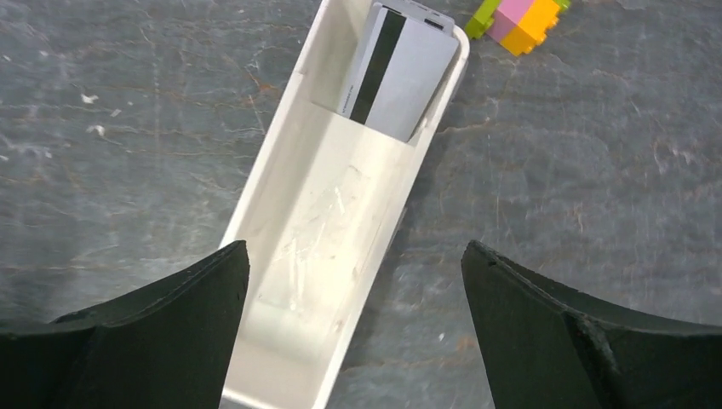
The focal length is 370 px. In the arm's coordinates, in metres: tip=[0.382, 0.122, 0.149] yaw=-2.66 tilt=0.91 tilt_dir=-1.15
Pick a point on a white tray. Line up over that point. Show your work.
White tray: at (319, 209)
Going straight down, the gripper lands at: (344, 230)
Error right in the image ≈ -0.018 m
Error up in the image ≈ 0.016 m
Image right, in the arm's axes = (cos(yaw), sin(yaw)) = (cos(-2.66), sin(-2.66)) = (-0.886, -0.463)
Image up, in the arm's axes = (-sin(yaw), cos(yaw)) = (0.463, -0.886)
Move = error right * image right + error up * image up = -0.018 * (-0.886, -0.463) + 0.016 * (0.463, -0.886) = (0.023, -0.006) m
New position = tip + move = (0.382, 0.122) + (0.023, -0.006) = (0.405, 0.116) m
Distance to move = sqrt(0.023^2 + (-0.006)^2) = 0.024 m
Lined up before the move (within 0.02 m)? 0.024 >= 0.02, so no
